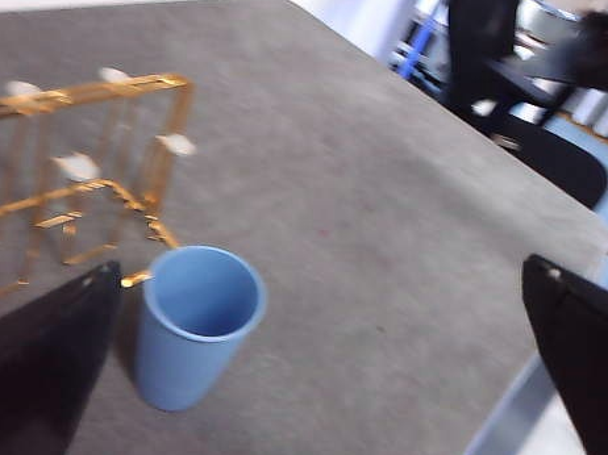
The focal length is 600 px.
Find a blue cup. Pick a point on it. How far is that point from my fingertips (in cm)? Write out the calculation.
Where the fingertips would meet: pixel (322, 278), depth ~ 13.3 cm
Blue cup: pixel (203, 293), depth ~ 46.5 cm
Forward = object depth - fingertip depth = 46.5 - 13.3 = 33.2 cm
Right of the fingertips ~ -9.3 cm
Down from the fingertips ~ 7.9 cm
Total distance = sqrt(forward**2 + right**2 + down**2) = sqrt(33.2**2 + (-9.3)**2 + 7.9**2) = 35.4 cm
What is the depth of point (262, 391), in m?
0.492
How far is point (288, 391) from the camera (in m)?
0.501
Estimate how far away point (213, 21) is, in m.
0.999
